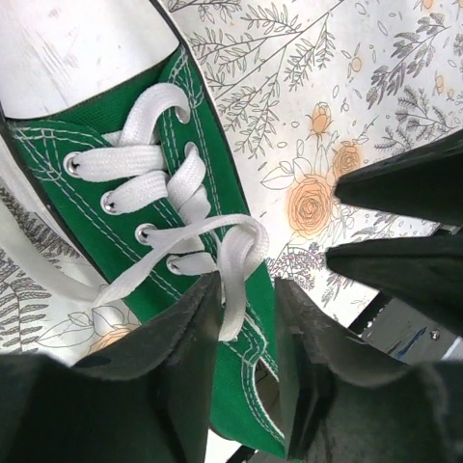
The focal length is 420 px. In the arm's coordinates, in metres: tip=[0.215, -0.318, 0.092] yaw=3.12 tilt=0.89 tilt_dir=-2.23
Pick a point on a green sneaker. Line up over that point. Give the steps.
Green sneaker: at (87, 100)
Spot straight below the gripper: (246, 288)
Gap right in the picture ~ -0.041 m
Gap up in the picture ~ 0.064 m
Picture right, in the arm's axes = (cos(yaw), sin(yaw)) = (cos(3.12), sin(3.12)) = (-1.000, 0.022)
Picture up, in the arm's axes = (-sin(yaw), cos(yaw)) = (-0.022, -1.000)
Move = gap right * picture right + gap up * picture up = -0.041 * (-1.000, 0.022) + 0.064 * (-0.022, -1.000) = (0.040, -0.065) m
Goal = tip + move = (0.215, -0.318) + (0.040, -0.065) = (0.255, -0.383) m
Distance to move = sqrt(0.040**2 + (-0.065)**2) = 0.076 m
Already lined up (within 0.02 m)? 0.076 >= 0.02, so no
